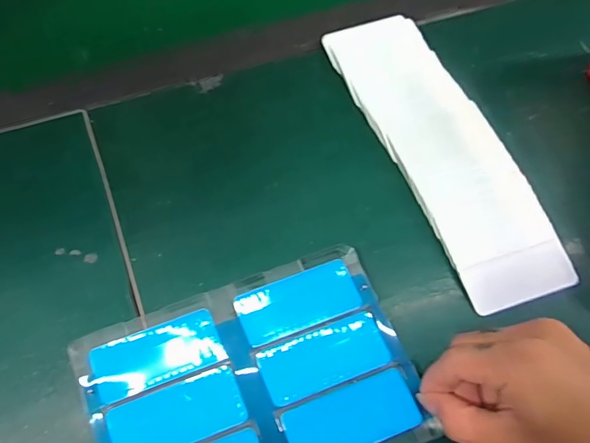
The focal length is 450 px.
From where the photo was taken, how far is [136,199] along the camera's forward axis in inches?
13.44

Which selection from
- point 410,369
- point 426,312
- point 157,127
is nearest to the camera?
point 410,369

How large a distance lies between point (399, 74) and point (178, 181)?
233mm

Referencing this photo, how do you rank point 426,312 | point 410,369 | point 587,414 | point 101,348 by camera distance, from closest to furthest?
point 587,414 < point 101,348 < point 410,369 < point 426,312

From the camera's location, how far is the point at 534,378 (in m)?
0.235

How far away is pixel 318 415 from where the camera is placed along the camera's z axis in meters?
0.283

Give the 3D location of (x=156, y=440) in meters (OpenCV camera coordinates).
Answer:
(-0.084, 0.132, 0.259)

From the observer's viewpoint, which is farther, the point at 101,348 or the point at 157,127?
the point at 157,127

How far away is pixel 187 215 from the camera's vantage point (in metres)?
0.344

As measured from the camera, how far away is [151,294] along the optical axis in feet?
1.017

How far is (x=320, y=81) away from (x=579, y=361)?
0.889ft

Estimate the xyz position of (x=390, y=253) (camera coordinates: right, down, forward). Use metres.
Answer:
(0.068, 0.024, 0.351)

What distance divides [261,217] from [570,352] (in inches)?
8.01

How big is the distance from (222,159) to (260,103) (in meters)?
0.059

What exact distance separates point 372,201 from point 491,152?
11.3 centimetres

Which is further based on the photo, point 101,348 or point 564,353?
point 101,348

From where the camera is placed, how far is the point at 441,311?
33.7cm

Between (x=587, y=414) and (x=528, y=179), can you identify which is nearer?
(x=587, y=414)

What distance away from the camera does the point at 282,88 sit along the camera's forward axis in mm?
391

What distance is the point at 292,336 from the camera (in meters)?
0.296

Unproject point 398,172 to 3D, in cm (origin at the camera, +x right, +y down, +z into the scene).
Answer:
(7.9, -3.8, 38.1)

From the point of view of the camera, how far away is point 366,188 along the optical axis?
370 millimetres

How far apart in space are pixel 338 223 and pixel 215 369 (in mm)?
144
